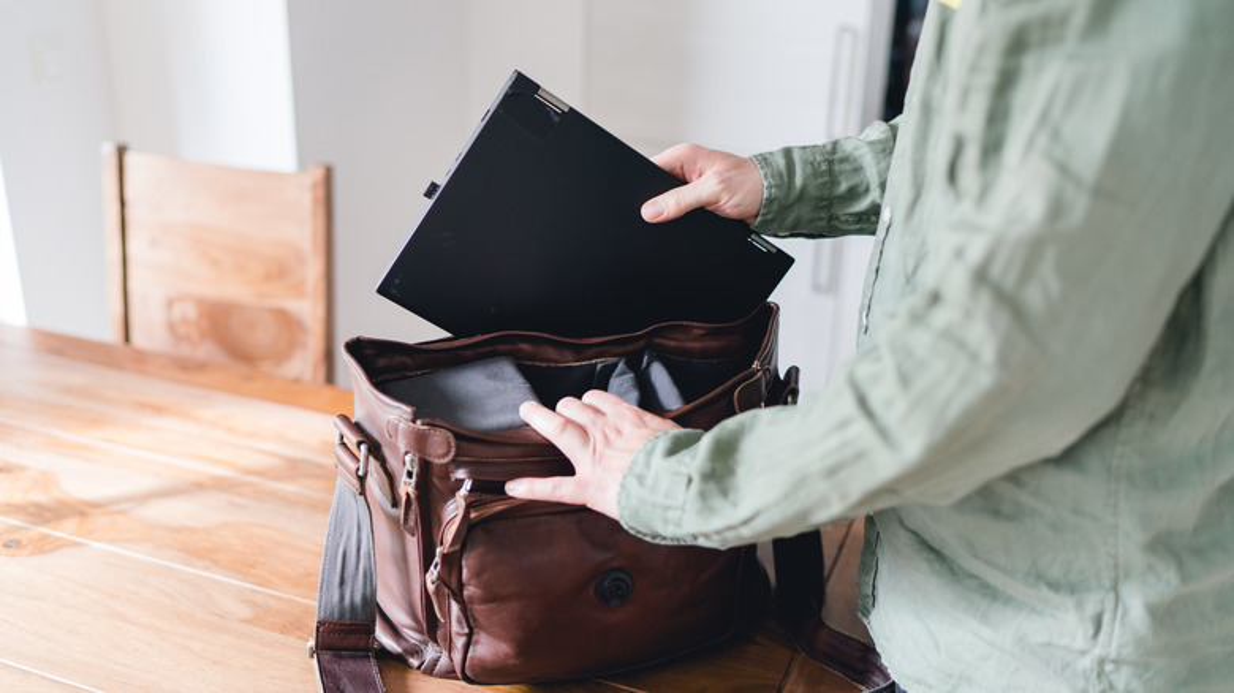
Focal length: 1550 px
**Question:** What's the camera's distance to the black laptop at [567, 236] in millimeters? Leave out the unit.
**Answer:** 1302

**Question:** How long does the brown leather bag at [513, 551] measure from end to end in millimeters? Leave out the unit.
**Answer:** 404

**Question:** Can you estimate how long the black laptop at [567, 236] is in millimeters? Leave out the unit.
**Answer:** 307

